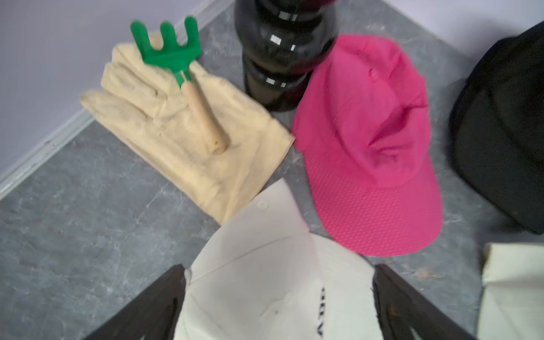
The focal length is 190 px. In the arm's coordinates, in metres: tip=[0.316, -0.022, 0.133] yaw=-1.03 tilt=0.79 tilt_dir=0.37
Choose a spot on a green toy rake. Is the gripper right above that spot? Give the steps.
Green toy rake: at (173, 53)
Where the gripper would land: (255, 252)
Gap right in the image ≈ -0.111 m
Gap up in the image ≈ 0.222 m
Image right, in the arm's axes = (cos(yaw), sin(yaw)) = (cos(-1.03), sin(-1.03)) = (0.515, -0.857)
Image up, in the arm's axes = (-sin(yaw), cos(yaw)) = (0.857, 0.515)
Move = gap right × image right + gap up × image up = -0.111 × (0.515, -0.857) + 0.222 × (0.857, 0.515) = (0.133, 0.209) m
Target = tip + move = (0.316, -0.022) + (0.133, 0.209) = (0.449, 0.187) m
Distance to move = √(0.133² + 0.209²) = 0.248 m
Lined up (within 0.02 m)? 0.248 ≥ 0.02, so no
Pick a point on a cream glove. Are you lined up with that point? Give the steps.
Cream glove: at (188, 133)
Where the gripper would land: (255, 252)
Gap right in the image ≈ -0.085 m
Gap up in the image ≈ 0.128 m
Image right, in the arm's axes = (cos(yaw), sin(yaw)) = (cos(-1.03), sin(-1.03)) = (0.515, -0.857)
Image up, in the arm's axes = (-sin(yaw), cos(yaw)) = (0.857, 0.515)
Move = gap right × image right + gap up × image up = -0.085 × (0.515, -0.857) + 0.128 × (0.857, 0.515) = (0.066, 0.139) m
Target = tip + move = (0.316, -0.022) + (0.066, 0.139) = (0.382, 0.117) m
Distance to move = √(0.066² + 0.139²) = 0.154 m
Lined up (within 0.02 m)? 0.154 ≥ 0.02, so no
